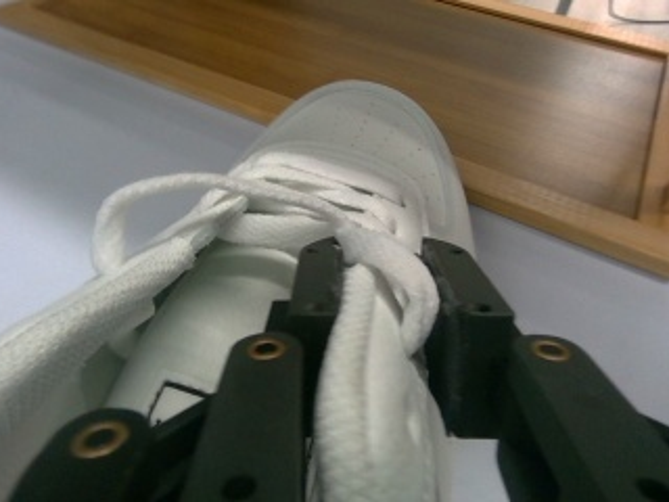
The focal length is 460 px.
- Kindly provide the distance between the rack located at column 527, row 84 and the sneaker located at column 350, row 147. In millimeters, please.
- around 194 millimeters
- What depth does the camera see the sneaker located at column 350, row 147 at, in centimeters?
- around 15.9 centimeters
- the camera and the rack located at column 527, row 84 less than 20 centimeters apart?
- no
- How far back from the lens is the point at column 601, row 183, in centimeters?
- around 23.6 centimeters
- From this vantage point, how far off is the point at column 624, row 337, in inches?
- around 7.3 inches
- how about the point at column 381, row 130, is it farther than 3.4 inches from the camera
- yes
